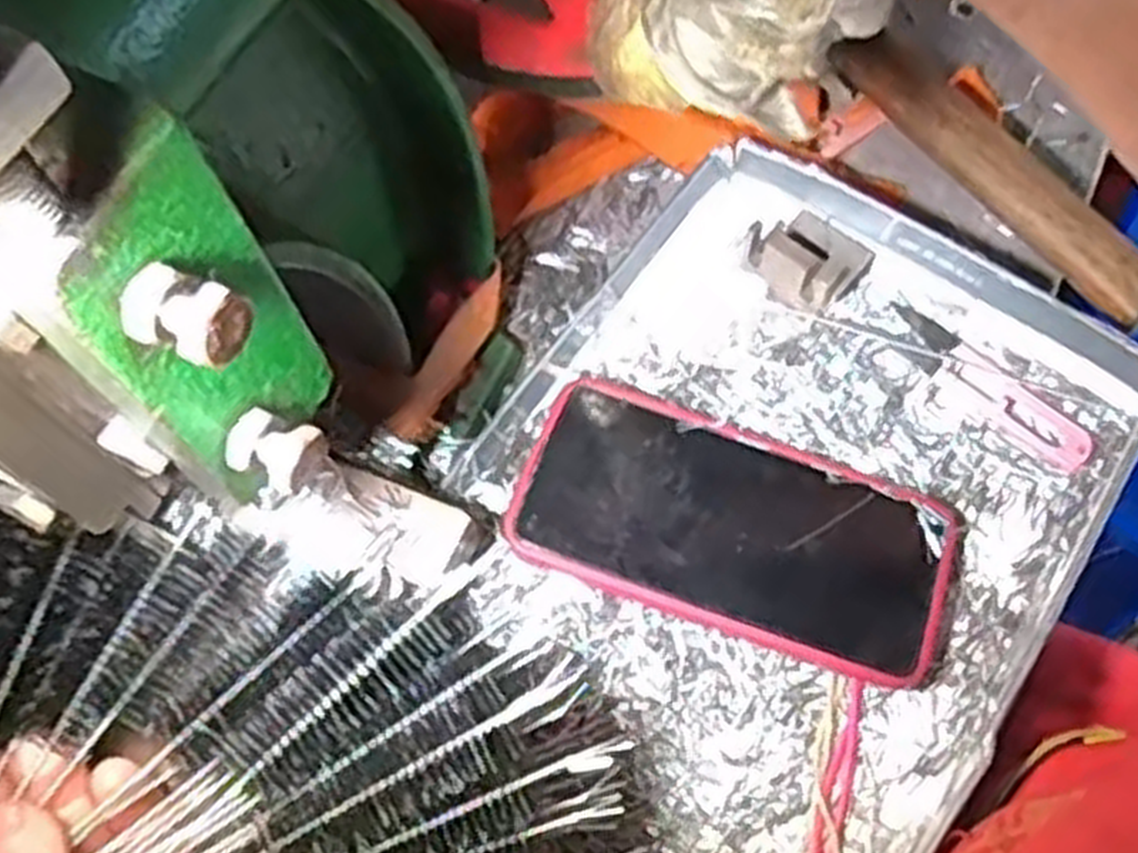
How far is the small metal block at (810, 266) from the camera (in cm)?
47.8
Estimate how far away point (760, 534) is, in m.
0.419
